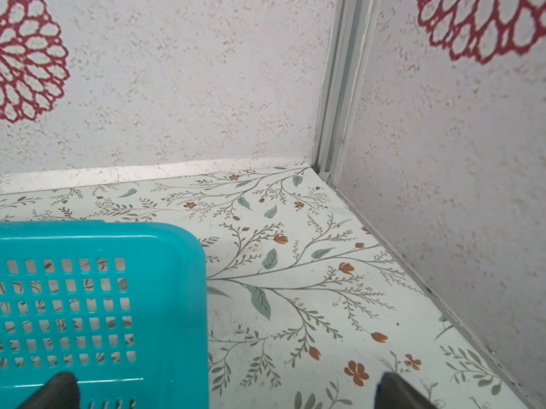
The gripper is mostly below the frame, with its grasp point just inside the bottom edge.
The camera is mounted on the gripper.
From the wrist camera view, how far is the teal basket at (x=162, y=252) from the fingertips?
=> roughly 10.3 cm
